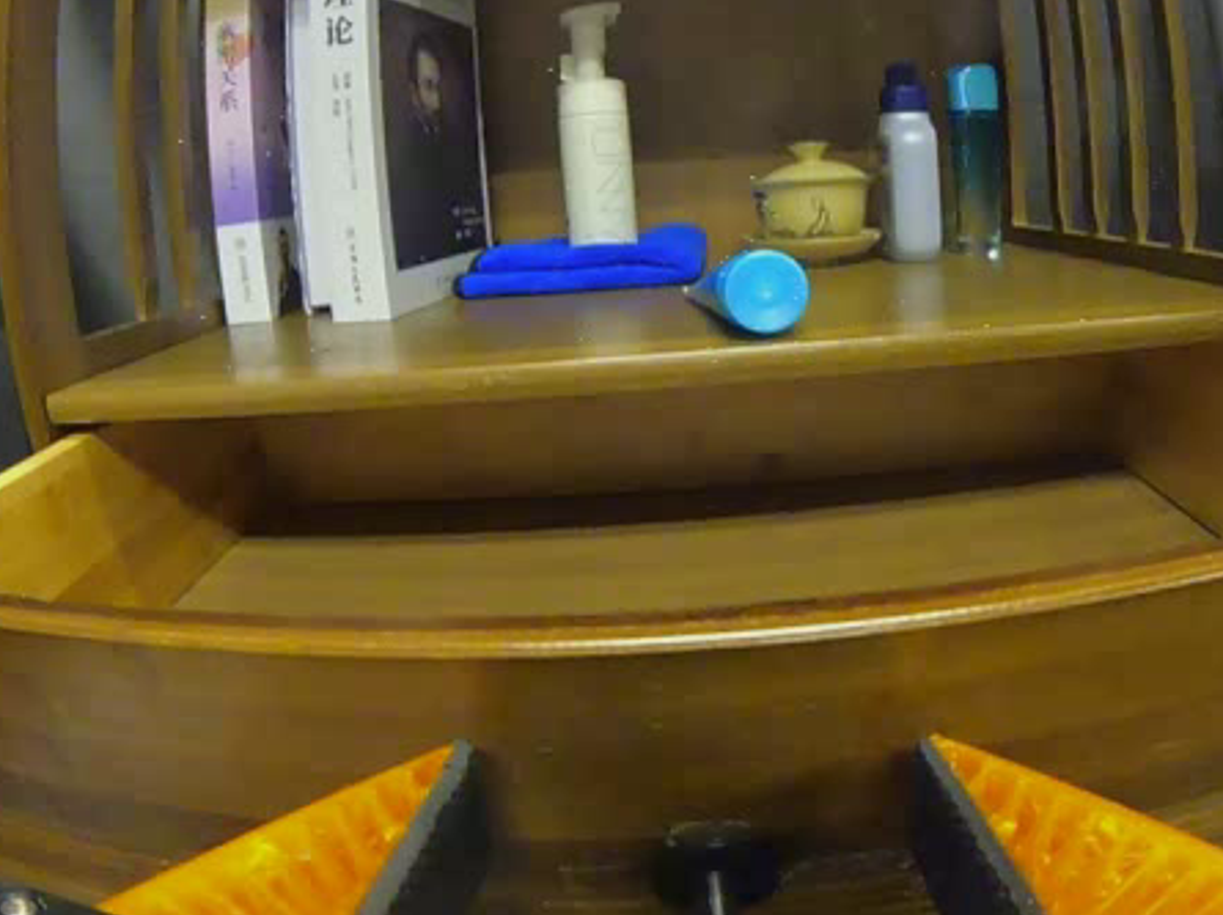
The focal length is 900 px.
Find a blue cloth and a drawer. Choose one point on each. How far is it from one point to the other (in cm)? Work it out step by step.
Blue cloth: pixel (584, 262), depth ≈ 49.7 cm
Drawer: pixel (691, 647), depth ≈ 14.1 cm
Gap across the image ≈ 13.7 cm
Depth gap = 49.7 - 14.1 = 35.6 cm
Total distance = sqrt(gap across the image^2 + depth gap^2) = sqrt(13.7^2 + 35.6^2) = 38.1 cm
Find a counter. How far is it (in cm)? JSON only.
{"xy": [663, 339], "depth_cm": 34.8}
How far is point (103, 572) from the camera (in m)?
0.309
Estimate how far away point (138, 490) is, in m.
0.343
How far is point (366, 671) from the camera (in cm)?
14.2
